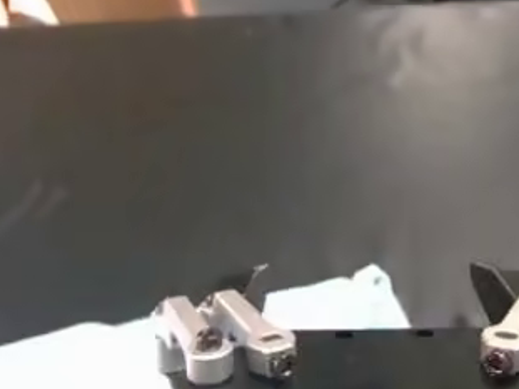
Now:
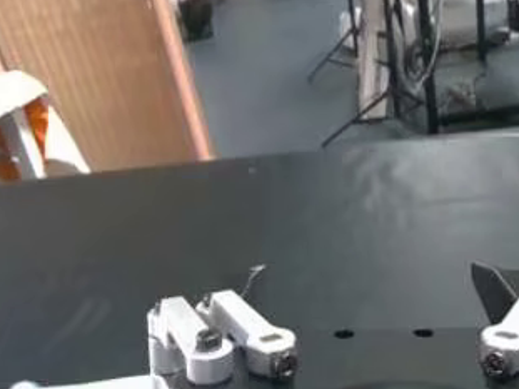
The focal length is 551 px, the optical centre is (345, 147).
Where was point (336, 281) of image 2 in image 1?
[357, 179]
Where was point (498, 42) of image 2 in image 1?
out of view
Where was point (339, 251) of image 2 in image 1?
[361, 139]
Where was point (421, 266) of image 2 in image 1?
[469, 166]
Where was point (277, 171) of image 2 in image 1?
[280, 34]
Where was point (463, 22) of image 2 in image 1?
out of view
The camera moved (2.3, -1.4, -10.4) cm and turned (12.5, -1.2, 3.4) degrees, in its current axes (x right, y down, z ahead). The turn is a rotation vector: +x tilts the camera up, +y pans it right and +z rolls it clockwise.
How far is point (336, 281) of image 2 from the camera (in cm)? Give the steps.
Match in image 1: (357, 179)
Lens distortion: small
Without the rotation = (357, 179) rotated by (-12.5, 1.2, -3.4) degrees = (375, 302)
Disparity in x = 375 − 336 = 39 px
Pixels from centre = 375 − 345 = 30 px
Depth = (focal length × move right − pixels from centre × move ahead) / disparity = (551 × 2.3 − 30 × (-10.4)) / 39 = (1267.3 − (-312)) / 39 = 1579.3 / 39 = 40.5 cm
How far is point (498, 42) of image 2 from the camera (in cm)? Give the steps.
Match in image 1: out of view, so can't triangulate
Estimated depth ≈ 362.7 cm
